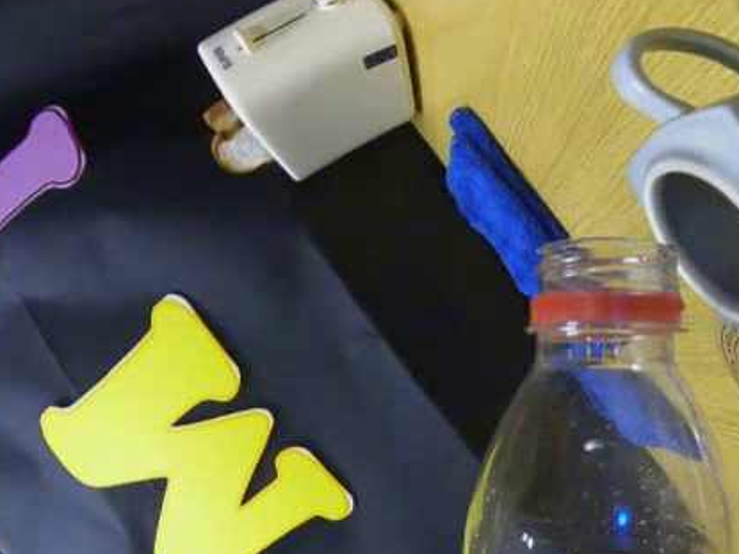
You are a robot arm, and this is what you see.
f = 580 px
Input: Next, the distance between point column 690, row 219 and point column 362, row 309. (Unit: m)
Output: approx 0.537 m
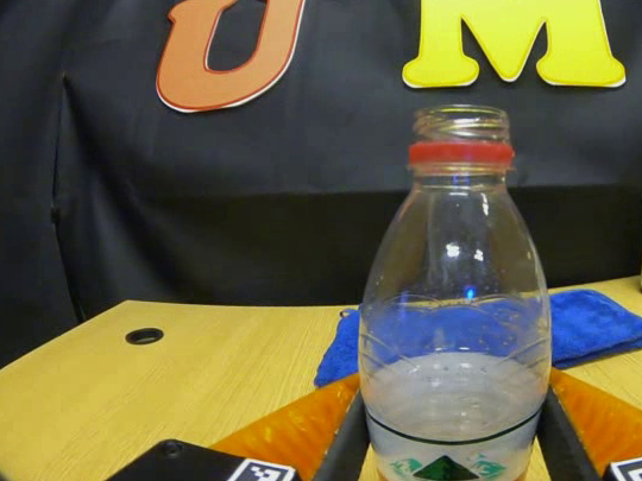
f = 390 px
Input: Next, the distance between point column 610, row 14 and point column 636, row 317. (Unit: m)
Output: approx 0.525 m
